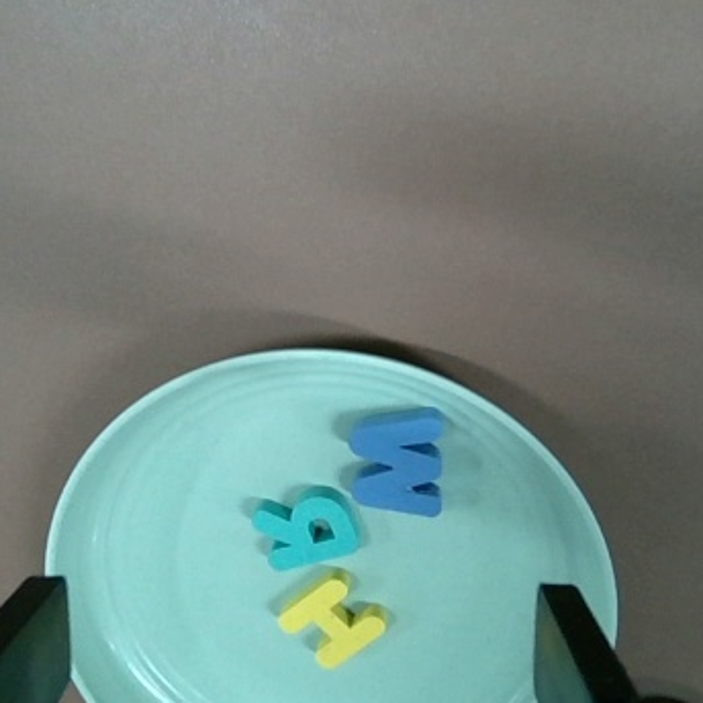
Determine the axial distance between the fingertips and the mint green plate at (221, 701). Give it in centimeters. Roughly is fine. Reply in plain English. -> Ignoring sideways offset, the mint green plate at (221, 701) is ahead of the fingertips along the approach axis by 14cm.
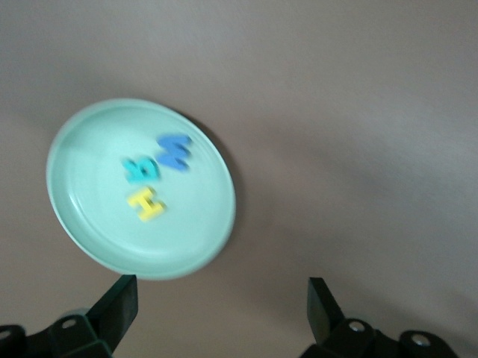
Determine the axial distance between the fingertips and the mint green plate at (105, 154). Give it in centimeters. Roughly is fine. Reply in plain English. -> Ignoring sideways offset, the mint green plate at (105, 154) is ahead of the fingertips along the approach axis by 16cm.
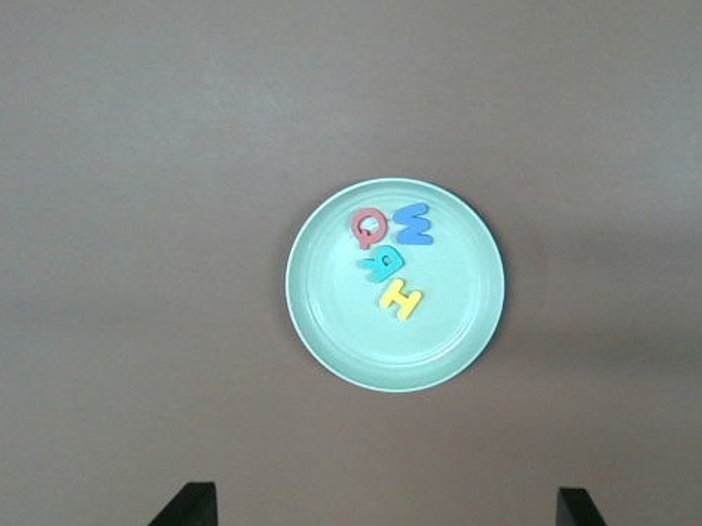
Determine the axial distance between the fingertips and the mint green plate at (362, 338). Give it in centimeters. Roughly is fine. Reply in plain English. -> Ignoring sideways offset, the mint green plate at (362, 338) is ahead of the fingertips along the approach axis by 40cm.
